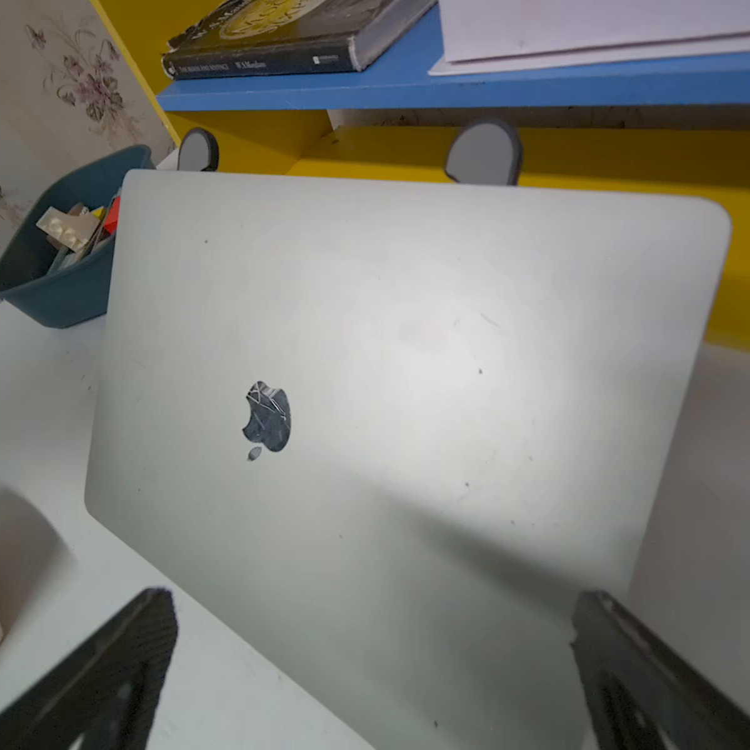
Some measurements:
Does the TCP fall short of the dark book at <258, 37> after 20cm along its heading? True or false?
true
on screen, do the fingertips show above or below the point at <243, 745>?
above
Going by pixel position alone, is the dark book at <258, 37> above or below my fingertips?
above
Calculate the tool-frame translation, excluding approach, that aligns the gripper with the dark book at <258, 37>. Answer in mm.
left: 82mm and up: 155mm
